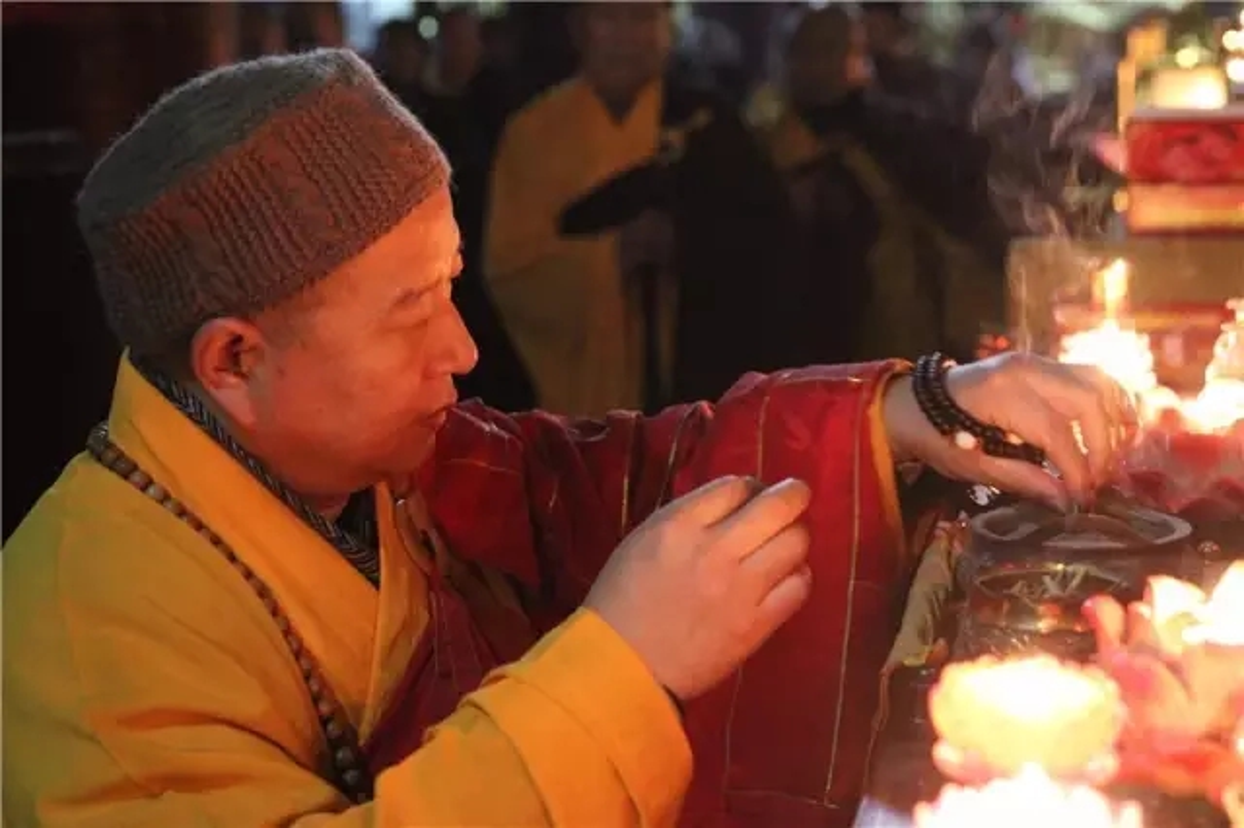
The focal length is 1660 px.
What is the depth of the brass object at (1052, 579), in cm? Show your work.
Edges: (961, 555), (1195, 561)
Real size ≈ 20.0 cm
Size in the image = sqrt((1195 - 961)^2 + (561 - 555)^2) = 234 px
Distance = focal length * real size / size in the image = 1660 * 20.0 / 234 = 141.9 cm
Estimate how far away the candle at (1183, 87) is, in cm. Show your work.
Edges: (1149, 89), (1228, 89)
Real size ≈ 14.6 cm
Size in the image = 1228 - 1149 = 79 px
Distance = focal length * real size / size in the image = 1660 * 14.6 / 79 = 306.8 cm
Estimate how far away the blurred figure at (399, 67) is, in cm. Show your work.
Edges: (411, 19), (403, 103)
Real size ≈ 26.3 cm
Size in the image = sqrt((411 - 403)^2 + (103 - 19)^2) = 84 px
Distance = focal length * real size / size in the image = 1660 * 26.3 / 84 = 519.7 cm
